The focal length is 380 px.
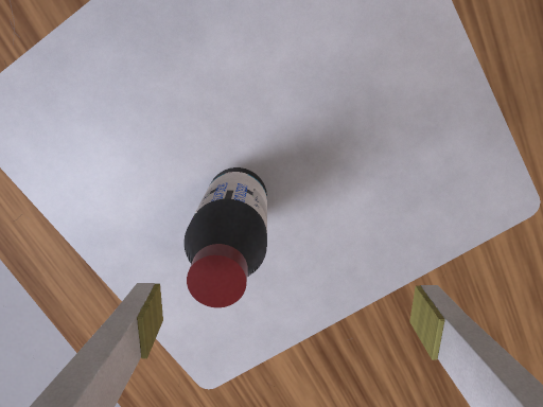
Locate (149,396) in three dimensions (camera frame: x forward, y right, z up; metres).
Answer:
(0.394, -0.127, -0.201)

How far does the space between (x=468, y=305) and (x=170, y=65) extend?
1.123ft

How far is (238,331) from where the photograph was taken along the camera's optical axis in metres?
0.369

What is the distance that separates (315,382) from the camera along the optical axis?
1.279ft

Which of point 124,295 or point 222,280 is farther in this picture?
point 124,295

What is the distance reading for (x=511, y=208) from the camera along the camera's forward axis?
0.331 meters

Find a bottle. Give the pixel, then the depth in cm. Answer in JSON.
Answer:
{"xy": [227, 237], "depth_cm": 20.5}

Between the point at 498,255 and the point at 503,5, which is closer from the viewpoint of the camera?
the point at 503,5

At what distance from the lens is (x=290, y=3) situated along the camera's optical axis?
10.94 inches

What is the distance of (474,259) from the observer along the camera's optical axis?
34.7cm

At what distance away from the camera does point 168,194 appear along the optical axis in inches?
12.73

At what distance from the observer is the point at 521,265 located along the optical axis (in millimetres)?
349

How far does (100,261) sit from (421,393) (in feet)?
1.143

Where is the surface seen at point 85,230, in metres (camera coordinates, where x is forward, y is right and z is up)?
(0.333, -0.163, -0.024)

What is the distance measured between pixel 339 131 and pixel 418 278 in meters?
0.157

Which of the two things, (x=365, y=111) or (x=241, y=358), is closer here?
(x=365, y=111)

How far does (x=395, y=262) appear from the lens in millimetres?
347

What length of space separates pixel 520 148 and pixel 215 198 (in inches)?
10.09
